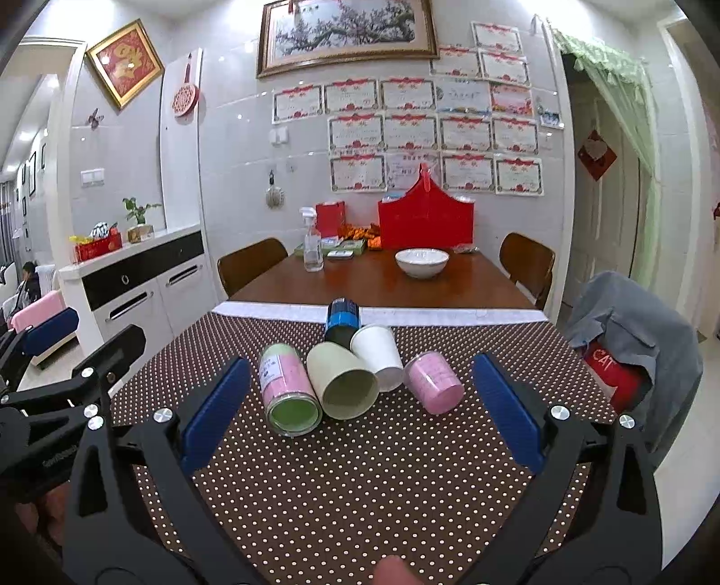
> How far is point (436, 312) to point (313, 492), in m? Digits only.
0.470
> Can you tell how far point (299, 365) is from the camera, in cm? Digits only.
36.2
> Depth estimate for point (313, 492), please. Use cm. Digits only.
22.7
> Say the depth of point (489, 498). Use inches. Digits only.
7.8
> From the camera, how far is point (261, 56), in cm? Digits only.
111.3
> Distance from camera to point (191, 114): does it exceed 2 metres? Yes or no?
no
